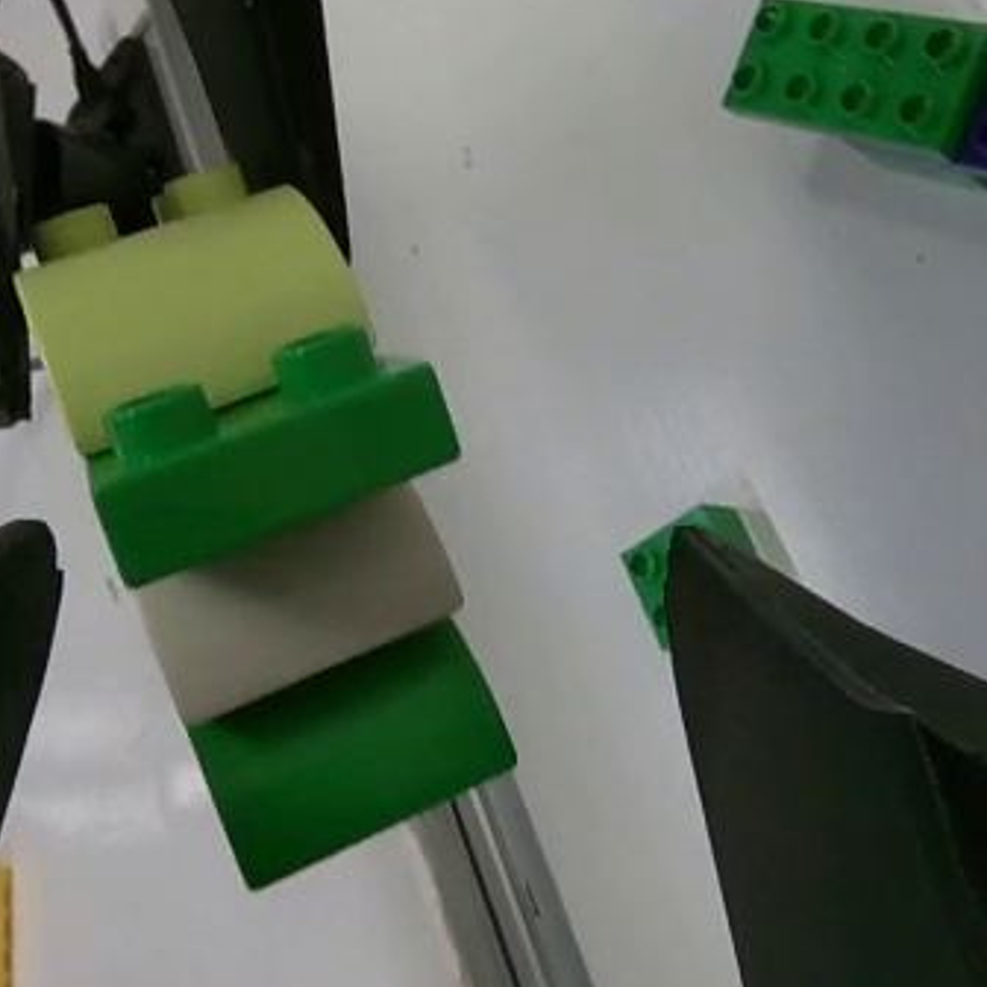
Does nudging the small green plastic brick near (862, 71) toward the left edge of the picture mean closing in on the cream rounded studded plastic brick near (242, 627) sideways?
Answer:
Yes.
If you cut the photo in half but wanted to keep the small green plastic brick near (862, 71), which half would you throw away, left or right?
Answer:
Left.
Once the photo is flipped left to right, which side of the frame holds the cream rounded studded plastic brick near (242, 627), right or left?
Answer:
Right.
